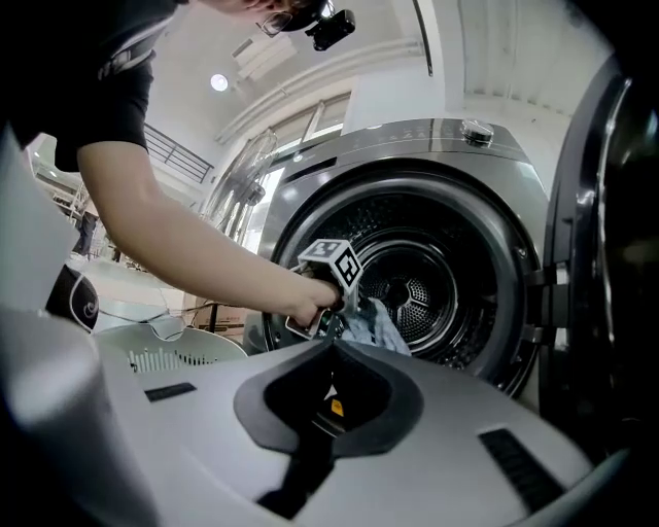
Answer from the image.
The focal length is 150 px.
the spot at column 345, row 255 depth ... 25 centimeters.
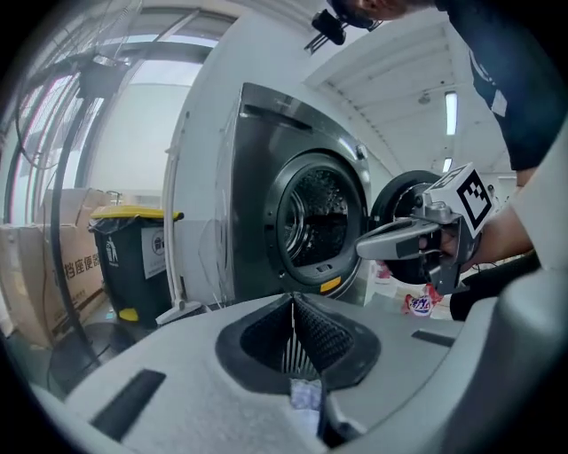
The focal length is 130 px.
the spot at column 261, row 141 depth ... 25 centimeters.
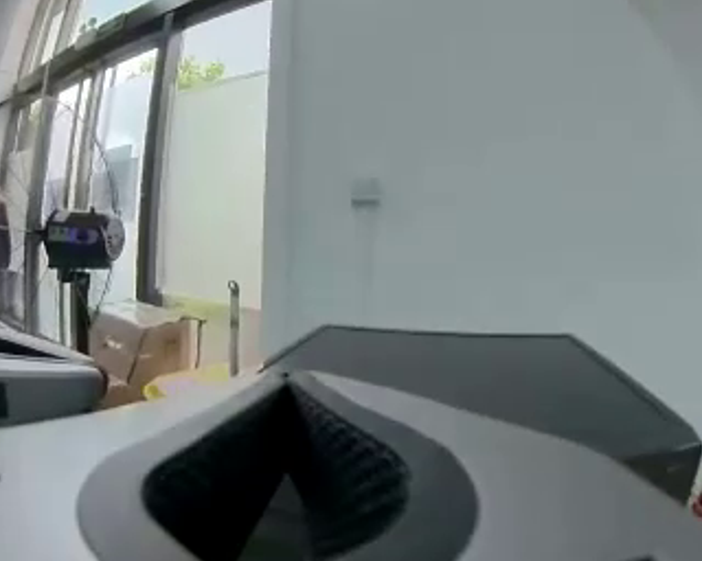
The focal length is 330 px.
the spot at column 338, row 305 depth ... 116 centimeters.
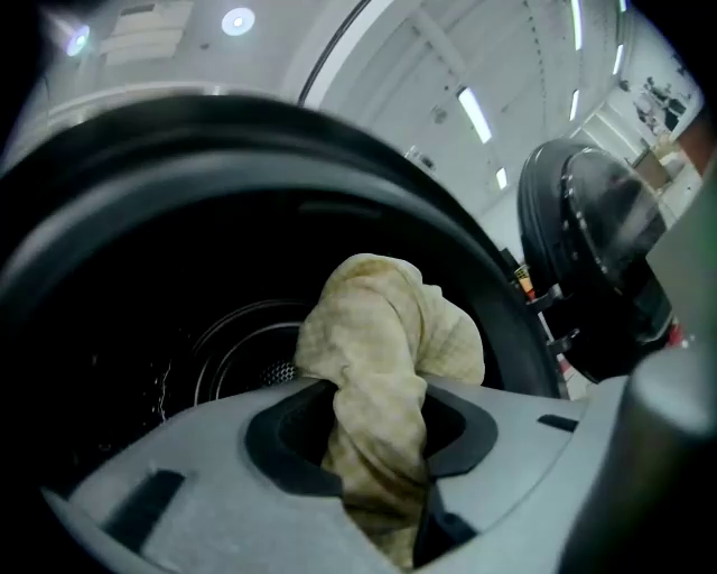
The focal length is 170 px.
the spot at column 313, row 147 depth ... 8 centimeters.
